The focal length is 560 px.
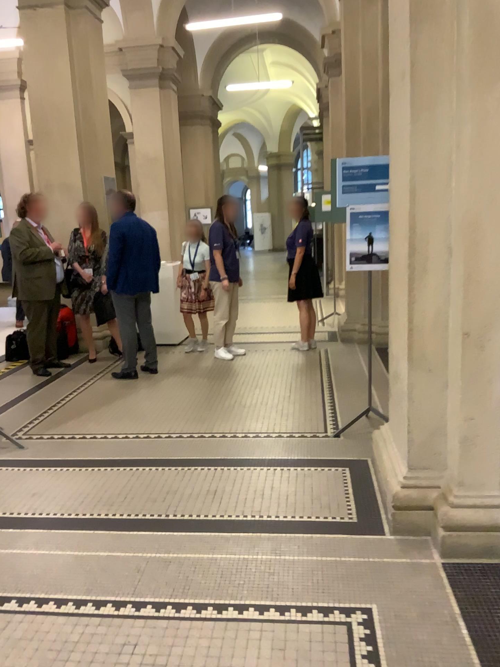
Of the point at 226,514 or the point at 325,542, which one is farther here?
the point at 226,514

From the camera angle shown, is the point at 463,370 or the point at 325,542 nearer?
the point at 463,370

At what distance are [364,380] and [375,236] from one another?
1642mm

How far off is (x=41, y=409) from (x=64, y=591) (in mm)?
2469

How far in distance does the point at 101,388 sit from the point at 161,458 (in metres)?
1.64

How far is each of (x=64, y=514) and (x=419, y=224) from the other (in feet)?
7.32

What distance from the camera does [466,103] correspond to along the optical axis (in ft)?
6.94

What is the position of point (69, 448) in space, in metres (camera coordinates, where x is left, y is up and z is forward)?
(1.21, -0.77, 3.75)

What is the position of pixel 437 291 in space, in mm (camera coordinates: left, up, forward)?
(-796, 176, 2360)

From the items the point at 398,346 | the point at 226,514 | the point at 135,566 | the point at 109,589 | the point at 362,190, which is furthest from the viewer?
the point at 362,190

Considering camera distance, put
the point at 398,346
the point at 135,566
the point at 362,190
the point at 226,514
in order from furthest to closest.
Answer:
the point at 362,190 > the point at 226,514 > the point at 398,346 > the point at 135,566

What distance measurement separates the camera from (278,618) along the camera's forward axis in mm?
2065

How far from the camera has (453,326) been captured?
2.31 meters

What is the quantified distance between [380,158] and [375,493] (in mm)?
1936

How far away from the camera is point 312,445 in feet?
11.8

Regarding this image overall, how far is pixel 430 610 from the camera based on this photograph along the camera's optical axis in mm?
2058

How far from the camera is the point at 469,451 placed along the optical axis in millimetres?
2354

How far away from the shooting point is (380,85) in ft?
9.80

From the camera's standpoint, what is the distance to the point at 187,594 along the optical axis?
7.19ft

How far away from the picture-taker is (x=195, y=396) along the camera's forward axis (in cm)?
467

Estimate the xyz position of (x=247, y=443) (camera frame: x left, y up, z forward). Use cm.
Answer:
(2, -72, 368)

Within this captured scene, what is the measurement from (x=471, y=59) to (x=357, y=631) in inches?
83.7

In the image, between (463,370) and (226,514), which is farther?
(226,514)
